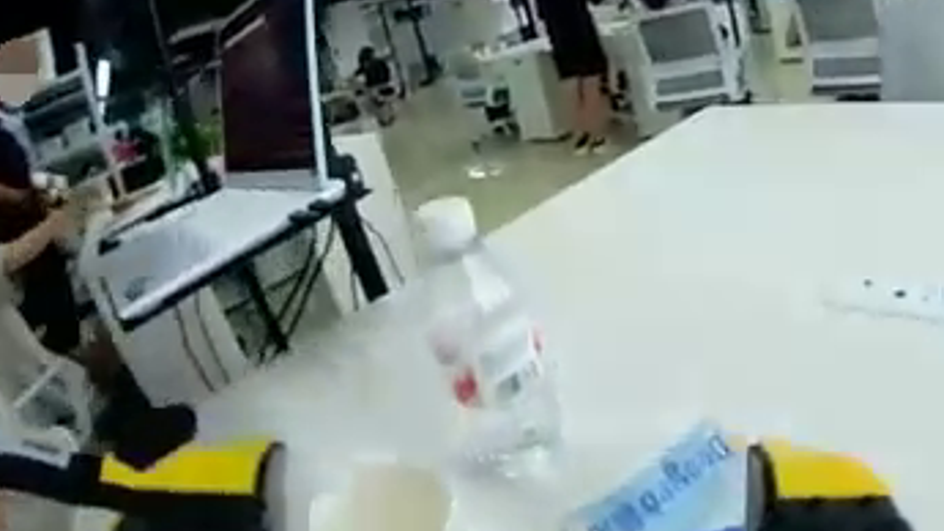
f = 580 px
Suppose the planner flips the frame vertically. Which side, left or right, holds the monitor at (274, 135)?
Left
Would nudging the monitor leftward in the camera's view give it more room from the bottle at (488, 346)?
Yes
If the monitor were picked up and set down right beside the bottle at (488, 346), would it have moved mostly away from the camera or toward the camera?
Toward the camera
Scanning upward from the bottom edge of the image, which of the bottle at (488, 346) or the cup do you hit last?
The bottle
